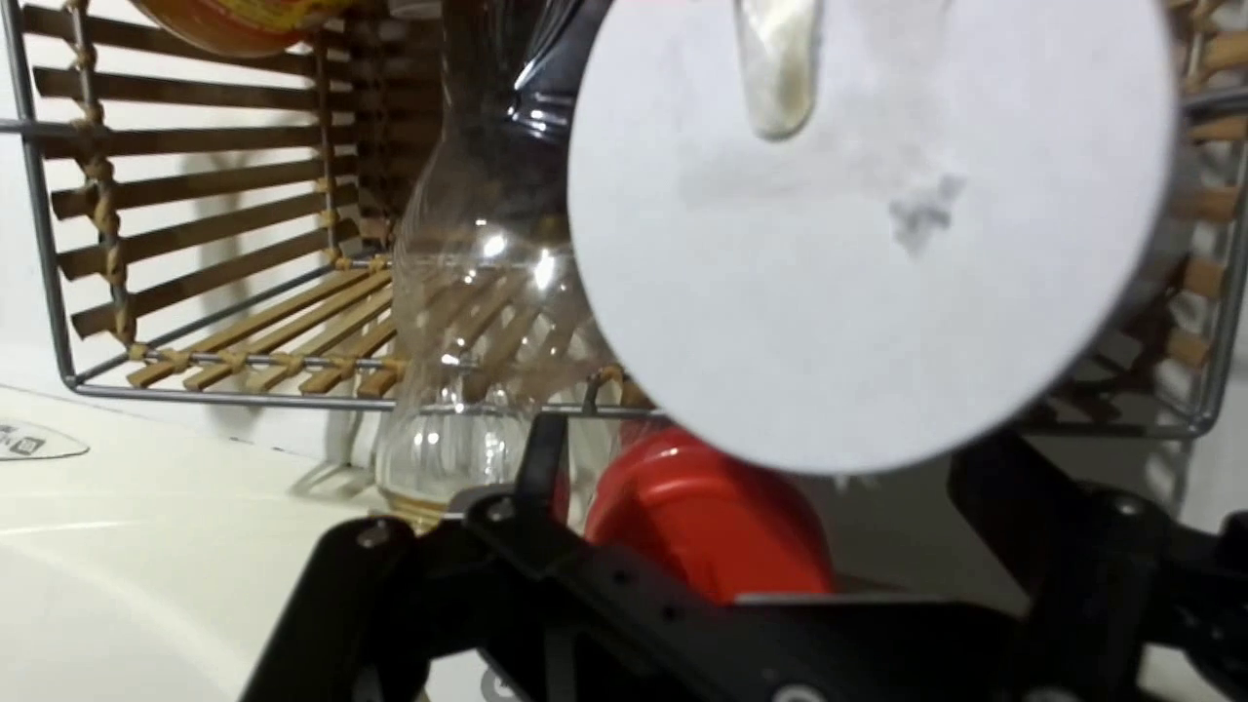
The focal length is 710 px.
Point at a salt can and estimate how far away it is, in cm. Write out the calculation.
Location: (868, 245)
Edges: (573, 237), (1150, 237)
Apparent size = 1150 − 573 = 577 px
Real size ≈ 8.0 cm
Distance from the camera = focal length × real size ÷ apparent size = 710 × 8.0 ÷ 577 = 9.8 cm
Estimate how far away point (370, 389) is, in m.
0.213
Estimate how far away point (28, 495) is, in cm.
28.1
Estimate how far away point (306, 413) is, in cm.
32.0
